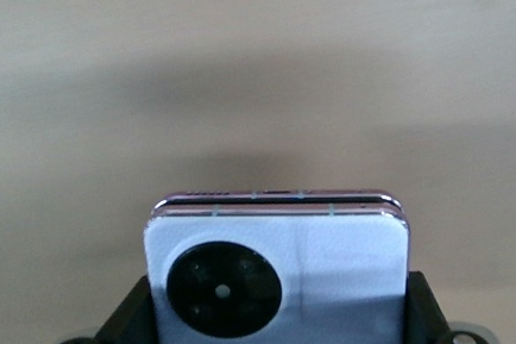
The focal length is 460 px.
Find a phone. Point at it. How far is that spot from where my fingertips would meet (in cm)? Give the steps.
Where the fingertips would meet: pixel (283, 286), depth: about 16.4 cm
Phone: pixel (279, 286), depth: about 12.5 cm
Forward = object depth - fingertip depth = 12.5 - 16.4 = -3.9 cm
Right of the fingertips: about 0.2 cm
Down from the fingertips: about -1.4 cm
Total distance = sqrt(forward^2 + right^2 + down^2) = sqrt((-3.9)^2 + 0.2^2 + (-1.4)^2) = 4.1 cm
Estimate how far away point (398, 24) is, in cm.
21.9
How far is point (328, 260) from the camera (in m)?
0.125
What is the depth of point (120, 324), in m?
0.120
